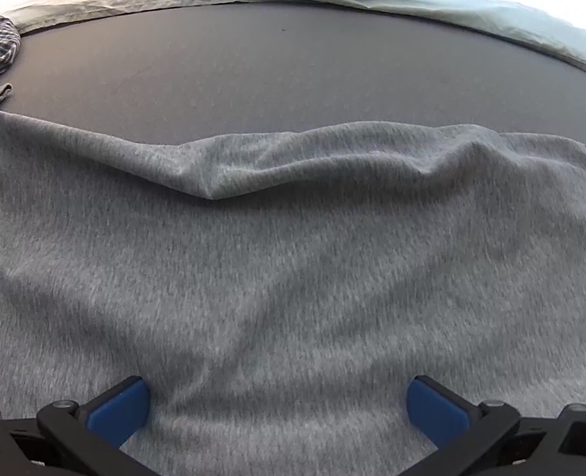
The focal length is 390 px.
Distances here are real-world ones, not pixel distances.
Query: Can you estimate how far pixel (421, 415) is from pixel (222, 415)? Tell me briefly.
Result: roughly 7.5 centimeters
Query: Is pixel (54, 201) at a shallower depth than pixel (181, 410)? Yes or no?
Result: No.
Query: how far is pixel (295, 179) from pixel (216, 109) in real life
Tell me briefly.
Result: Best guess: 10.8 centimeters.
Query: Need depth of pixel (421, 415) from the camera. Answer in a sentence.
Result: That's 12.1 centimeters.
Query: Between pixel (181, 410) and pixel (54, 201), how far is it? Tell me briefly.
Result: Best guess: 14.2 centimeters.
Query: Estimate depth: pixel (295, 179). Answer in a sentence.
Result: It's about 19.9 centimeters away.
